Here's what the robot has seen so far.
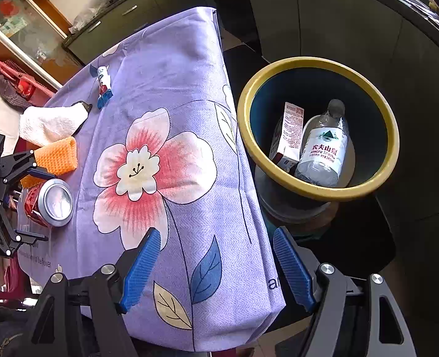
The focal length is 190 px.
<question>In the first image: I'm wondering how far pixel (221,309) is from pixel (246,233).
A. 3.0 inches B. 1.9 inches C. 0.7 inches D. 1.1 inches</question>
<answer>A. 3.0 inches</answer>
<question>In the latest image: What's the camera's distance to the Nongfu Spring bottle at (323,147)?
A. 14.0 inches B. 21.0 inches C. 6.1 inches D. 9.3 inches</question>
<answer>D. 9.3 inches</answer>
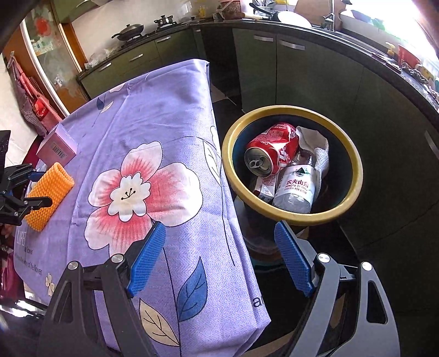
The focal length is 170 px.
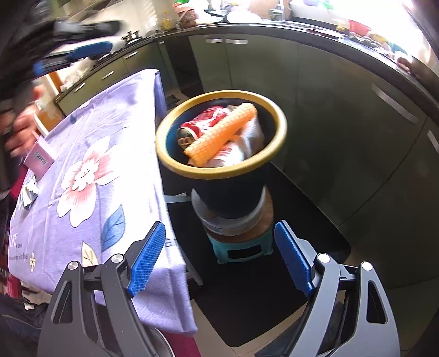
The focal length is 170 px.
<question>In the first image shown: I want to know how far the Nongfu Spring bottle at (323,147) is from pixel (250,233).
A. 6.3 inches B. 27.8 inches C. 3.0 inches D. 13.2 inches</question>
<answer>A. 6.3 inches</answer>
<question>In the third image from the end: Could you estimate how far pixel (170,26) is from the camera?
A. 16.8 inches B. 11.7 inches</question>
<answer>B. 11.7 inches</answer>
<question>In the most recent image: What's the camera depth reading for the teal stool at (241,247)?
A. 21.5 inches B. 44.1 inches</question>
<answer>A. 21.5 inches</answer>
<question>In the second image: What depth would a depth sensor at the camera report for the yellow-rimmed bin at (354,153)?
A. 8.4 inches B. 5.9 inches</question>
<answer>A. 8.4 inches</answer>
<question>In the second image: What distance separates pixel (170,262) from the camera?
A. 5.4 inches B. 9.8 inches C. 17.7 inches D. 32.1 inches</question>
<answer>A. 5.4 inches</answer>
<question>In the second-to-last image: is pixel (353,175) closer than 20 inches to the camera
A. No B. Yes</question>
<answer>B. Yes</answer>
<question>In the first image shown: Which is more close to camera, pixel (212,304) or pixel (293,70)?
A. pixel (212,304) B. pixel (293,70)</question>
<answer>A. pixel (212,304)</answer>
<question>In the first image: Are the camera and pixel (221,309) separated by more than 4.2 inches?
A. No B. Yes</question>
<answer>B. Yes</answer>
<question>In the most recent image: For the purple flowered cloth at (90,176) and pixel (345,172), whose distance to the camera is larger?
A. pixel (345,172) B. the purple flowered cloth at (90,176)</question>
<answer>A. pixel (345,172)</answer>
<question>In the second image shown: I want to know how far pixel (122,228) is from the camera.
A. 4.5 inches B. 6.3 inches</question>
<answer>B. 6.3 inches</answer>
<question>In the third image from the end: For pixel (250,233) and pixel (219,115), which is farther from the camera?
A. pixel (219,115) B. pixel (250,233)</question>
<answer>A. pixel (219,115)</answer>
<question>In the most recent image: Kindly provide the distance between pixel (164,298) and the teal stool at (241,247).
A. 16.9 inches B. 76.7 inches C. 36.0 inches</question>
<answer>A. 16.9 inches</answer>
